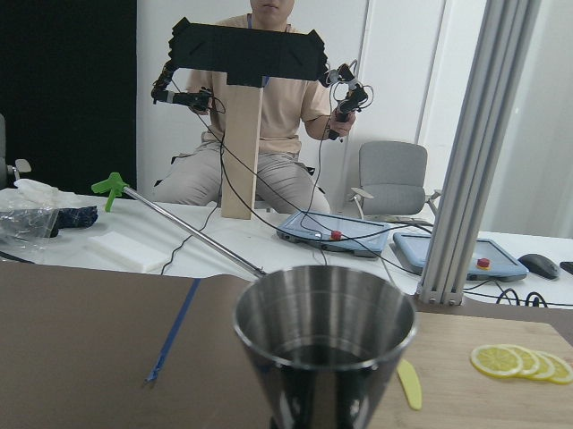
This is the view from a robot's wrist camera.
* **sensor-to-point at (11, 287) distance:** 2.0 feet
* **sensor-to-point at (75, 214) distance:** 3.6 feet
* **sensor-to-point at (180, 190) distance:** 4.7 feet
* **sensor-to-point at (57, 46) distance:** 7.2 feet
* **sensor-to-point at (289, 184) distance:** 5.0 feet
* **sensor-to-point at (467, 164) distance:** 2.0 feet
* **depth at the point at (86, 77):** 7.4 feet
